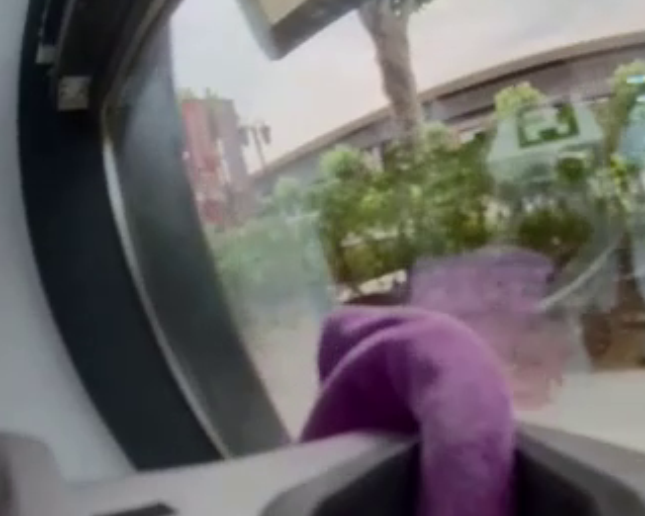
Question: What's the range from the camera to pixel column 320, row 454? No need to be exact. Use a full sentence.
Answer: Looking through the camera, pixel column 320, row 454 is about 8 cm away.

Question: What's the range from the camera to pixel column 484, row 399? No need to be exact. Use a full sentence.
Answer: Looking through the camera, pixel column 484, row 399 is about 8 cm away.

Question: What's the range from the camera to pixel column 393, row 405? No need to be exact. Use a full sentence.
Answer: Looking through the camera, pixel column 393, row 405 is about 10 cm away.

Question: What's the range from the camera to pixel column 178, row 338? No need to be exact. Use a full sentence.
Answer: Looking through the camera, pixel column 178, row 338 is about 48 cm away.

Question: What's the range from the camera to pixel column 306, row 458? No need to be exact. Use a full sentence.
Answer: Looking through the camera, pixel column 306, row 458 is about 8 cm away.

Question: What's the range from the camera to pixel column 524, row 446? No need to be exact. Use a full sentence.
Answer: Looking through the camera, pixel column 524, row 446 is about 7 cm away.

